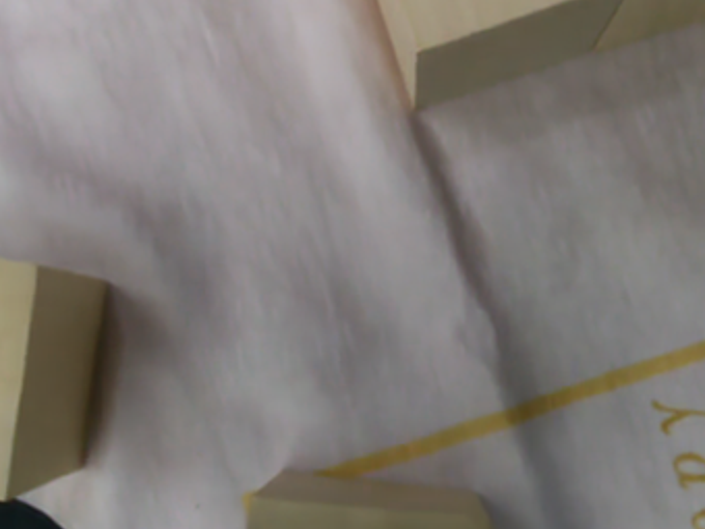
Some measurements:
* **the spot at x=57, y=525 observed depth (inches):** 11.5
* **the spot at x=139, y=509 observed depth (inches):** 11.4
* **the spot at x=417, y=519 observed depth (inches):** 8.3
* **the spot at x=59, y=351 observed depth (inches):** 10.3
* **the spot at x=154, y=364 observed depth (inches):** 11.6
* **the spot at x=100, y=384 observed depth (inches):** 11.6
